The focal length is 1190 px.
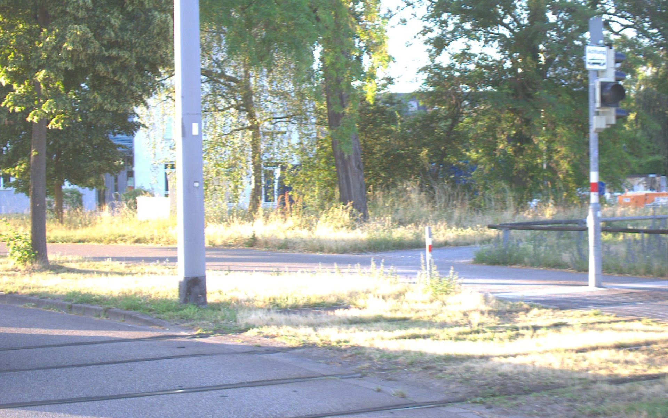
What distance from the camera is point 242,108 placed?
40825mm

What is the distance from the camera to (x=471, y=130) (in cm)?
3601

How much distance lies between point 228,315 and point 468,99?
24727mm

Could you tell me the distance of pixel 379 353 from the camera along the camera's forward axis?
10.6 m

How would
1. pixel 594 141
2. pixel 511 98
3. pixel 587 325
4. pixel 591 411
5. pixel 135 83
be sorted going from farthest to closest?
1. pixel 594 141
2. pixel 511 98
3. pixel 135 83
4. pixel 587 325
5. pixel 591 411

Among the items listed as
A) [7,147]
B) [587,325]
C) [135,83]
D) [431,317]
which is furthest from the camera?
[7,147]

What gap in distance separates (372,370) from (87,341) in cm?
351

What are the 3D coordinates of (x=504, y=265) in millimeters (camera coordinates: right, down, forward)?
(3060, 1072, 21159)

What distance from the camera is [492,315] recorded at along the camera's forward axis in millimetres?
14089

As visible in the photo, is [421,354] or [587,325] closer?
[421,354]

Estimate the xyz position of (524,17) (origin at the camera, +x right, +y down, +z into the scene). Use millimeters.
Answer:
(5813, -5583, 35924)

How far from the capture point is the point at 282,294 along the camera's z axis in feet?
50.2

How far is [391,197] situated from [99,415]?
27262 mm

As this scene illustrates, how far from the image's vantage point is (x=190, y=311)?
1400 centimetres

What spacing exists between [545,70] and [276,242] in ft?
34.9

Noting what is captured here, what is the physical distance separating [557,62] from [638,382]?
81.9ft

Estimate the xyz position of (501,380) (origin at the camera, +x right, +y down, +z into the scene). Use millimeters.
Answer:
(1310, 1346, 9228)

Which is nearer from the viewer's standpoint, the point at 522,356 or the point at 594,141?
the point at 522,356

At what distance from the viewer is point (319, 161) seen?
37867mm

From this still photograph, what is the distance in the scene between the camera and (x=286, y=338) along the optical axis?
12.0 meters

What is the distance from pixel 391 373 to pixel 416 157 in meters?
28.9

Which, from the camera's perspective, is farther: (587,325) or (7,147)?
(7,147)

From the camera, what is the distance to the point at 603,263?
65.3 feet
